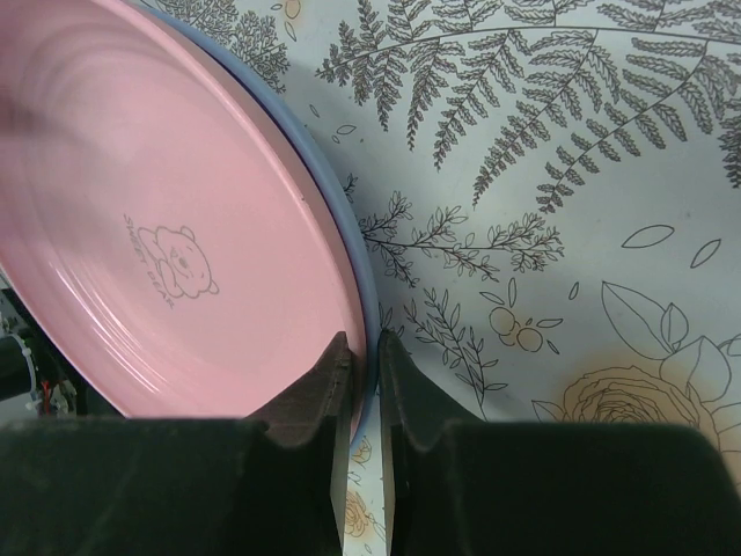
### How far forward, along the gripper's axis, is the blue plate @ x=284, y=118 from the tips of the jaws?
Roughly 2 cm.

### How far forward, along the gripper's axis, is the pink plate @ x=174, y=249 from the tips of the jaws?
Roughly 5 cm.

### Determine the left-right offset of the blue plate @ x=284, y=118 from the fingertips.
Close to 2 cm to the left.

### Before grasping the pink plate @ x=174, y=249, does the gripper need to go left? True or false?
true

